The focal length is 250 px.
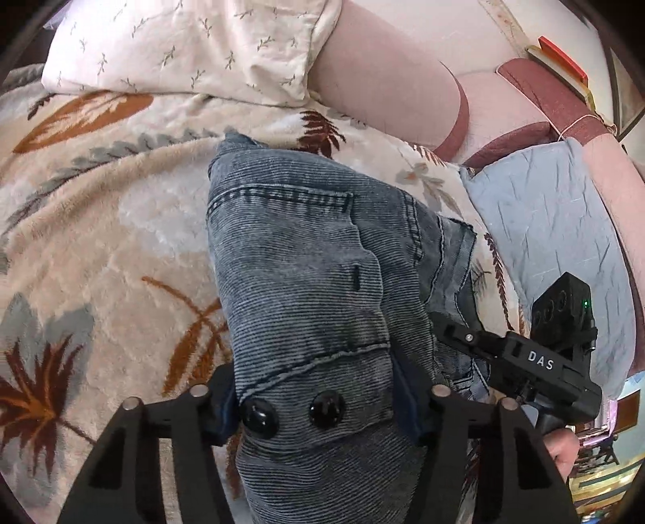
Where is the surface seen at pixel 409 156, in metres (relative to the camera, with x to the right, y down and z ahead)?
(0.159, -0.209, 0.374)

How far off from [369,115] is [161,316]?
419 millimetres

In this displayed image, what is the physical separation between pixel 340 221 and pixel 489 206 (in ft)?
1.586

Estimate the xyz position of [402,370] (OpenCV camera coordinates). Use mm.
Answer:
(33, 37, 89)

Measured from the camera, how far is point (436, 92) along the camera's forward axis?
341 mm

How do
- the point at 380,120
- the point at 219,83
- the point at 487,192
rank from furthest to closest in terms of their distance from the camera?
the point at 487,192, the point at 380,120, the point at 219,83

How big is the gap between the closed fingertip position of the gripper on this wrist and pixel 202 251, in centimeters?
8.6

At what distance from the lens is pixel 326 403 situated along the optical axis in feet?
0.264

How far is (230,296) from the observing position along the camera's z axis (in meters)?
0.093

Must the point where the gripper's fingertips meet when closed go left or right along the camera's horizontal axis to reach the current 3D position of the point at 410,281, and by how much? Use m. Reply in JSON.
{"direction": "right", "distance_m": 0.049}

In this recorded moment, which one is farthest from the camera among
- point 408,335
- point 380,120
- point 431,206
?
point 380,120

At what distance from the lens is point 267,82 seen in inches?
7.92

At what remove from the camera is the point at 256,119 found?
21.5 centimetres

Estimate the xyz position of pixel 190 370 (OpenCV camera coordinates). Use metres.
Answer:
(-0.065, 0.048, 0.108)

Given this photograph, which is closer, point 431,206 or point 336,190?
point 336,190

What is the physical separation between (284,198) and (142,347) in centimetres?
10.3

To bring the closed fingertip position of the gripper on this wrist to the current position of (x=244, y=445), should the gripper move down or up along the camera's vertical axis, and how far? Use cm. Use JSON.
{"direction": "down", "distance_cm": 2.7}

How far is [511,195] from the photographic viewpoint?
388mm

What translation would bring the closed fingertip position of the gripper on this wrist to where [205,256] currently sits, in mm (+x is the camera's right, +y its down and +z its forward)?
(-67, -47, 7)

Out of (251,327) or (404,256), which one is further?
(404,256)

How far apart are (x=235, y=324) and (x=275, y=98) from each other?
0.263 meters

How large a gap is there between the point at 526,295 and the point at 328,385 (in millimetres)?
519

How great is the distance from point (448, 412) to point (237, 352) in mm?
75

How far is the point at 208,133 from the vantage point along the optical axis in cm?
17.6

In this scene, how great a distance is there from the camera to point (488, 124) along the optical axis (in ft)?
1.414

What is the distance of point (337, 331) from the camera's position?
9.2cm

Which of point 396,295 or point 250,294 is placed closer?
point 250,294
